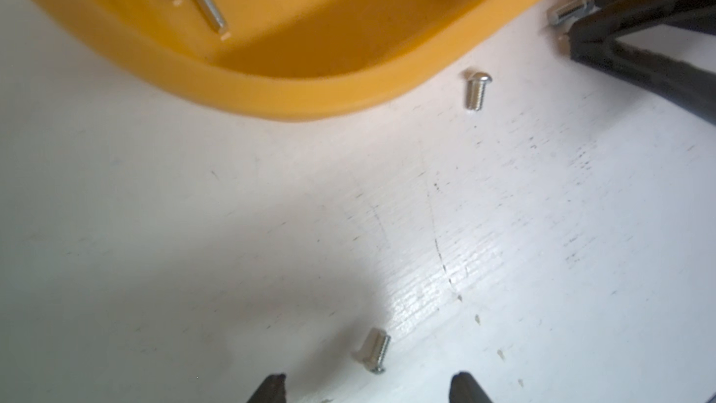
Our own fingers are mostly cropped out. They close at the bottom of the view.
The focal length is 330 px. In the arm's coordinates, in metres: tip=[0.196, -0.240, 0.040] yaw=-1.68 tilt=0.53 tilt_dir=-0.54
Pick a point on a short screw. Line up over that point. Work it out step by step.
Short screw: pixel (375, 362)
Spot straight below the gripper: (353, 343)
Offset right in the image ~ 0.008 m
Offset up in the image ~ -0.007 m
Image right, in the arm's axes = (cos(yaw), sin(yaw)) = (cos(-1.68), sin(-1.68)) = (-0.109, -0.994)
Image up, in the arm's axes = (-sin(yaw), cos(yaw)) = (0.994, -0.109)
Move = offset right * image right + offset up * image up = 0.008 * (-0.109, -0.994) + (-0.007) * (0.994, -0.109) = (-0.008, -0.007) m
New position = tip + move = (0.196, -0.240) + (-0.008, -0.007) = (0.188, -0.247) m
Distance to move = sqrt((-0.008)**2 + (-0.007)**2) = 0.011 m
Already lined up (within 0.02 m)? 0.011 < 0.02, so yes
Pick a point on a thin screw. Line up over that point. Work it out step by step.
Thin screw: pixel (480, 79)
Spot straight below the gripper: (353, 343)
Offset right in the image ~ 0.050 m
Offset up in the image ~ 0.096 m
Image right, in the arm's axes = (cos(yaw), sin(yaw)) = (cos(-1.68), sin(-1.68)) = (-0.109, -0.994)
Image up, in the arm's axes = (-sin(yaw), cos(yaw)) = (0.994, -0.109)
Move = offset right * image right + offset up * image up = 0.050 * (-0.109, -0.994) + 0.096 * (0.994, -0.109) = (0.090, -0.060) m
New position = tip + move = (0.196, -0.240) + (0.090, -0.060) = (0.286, -0.300) m
Distance to move = sqrt(0.090**2 + (-0.060)**2) = 0.108 m
Already lined up (within 0.02 m)? 0.108 >= 0.02, so no
